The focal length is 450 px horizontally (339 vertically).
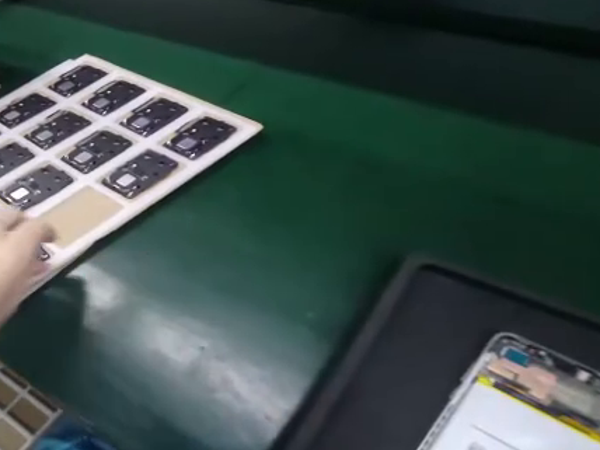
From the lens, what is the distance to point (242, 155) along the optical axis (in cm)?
44.8

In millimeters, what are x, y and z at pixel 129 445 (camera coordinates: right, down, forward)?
(-103, 192, 289)

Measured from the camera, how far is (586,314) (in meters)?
0.406

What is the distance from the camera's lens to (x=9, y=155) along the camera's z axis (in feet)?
1.246

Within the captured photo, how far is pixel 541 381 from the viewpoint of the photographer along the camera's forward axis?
36.8 centimetres

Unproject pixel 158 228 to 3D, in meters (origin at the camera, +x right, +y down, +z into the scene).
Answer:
(-0.111, 0.006, 0.381)

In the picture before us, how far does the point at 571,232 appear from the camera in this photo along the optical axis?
0.442 meters

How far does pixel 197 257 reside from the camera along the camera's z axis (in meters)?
0.375

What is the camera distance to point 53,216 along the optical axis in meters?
0.351

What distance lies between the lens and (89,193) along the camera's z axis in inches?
14.74

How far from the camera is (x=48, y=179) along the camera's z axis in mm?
374

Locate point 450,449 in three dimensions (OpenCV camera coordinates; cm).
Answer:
(7.4, 16.8, 33.1)
